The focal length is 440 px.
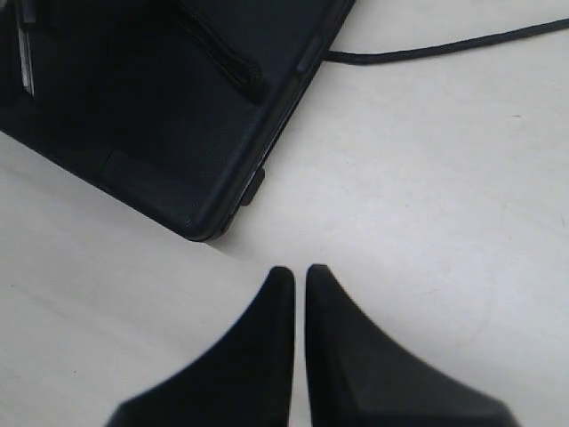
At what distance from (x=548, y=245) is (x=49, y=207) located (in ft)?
1.146

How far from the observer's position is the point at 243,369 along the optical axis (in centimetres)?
6.7

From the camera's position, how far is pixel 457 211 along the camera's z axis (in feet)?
0.974

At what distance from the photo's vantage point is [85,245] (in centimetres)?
32.2

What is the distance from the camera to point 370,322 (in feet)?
0.281

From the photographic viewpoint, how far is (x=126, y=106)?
0.267 metres

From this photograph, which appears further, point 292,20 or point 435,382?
point 292,20

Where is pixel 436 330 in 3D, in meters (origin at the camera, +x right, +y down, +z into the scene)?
(0.101, 0.090, 0.291)

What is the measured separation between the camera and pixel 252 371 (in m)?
0.066

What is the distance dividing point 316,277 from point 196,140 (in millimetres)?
173

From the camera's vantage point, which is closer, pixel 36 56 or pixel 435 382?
pixel 435 382

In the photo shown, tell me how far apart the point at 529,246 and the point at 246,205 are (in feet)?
0.623

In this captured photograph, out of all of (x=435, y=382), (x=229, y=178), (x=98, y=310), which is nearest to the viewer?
(x=435, y=382)

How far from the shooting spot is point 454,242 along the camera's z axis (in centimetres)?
29.5

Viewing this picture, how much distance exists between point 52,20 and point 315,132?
7.20 inches

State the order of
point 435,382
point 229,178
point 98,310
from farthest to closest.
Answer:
point 98,310
point 229,178
point 435,382

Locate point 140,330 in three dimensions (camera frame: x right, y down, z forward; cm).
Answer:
(-10.1, 9.7, 31.3)

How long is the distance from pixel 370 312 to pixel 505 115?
162 millimetres

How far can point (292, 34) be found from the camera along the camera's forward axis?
0.262m

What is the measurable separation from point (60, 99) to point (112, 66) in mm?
38

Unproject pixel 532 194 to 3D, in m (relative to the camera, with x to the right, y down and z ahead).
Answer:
(0.165, 0.000, 0.293)

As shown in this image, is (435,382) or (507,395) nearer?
(435,382)

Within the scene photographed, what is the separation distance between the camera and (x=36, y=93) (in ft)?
0.902
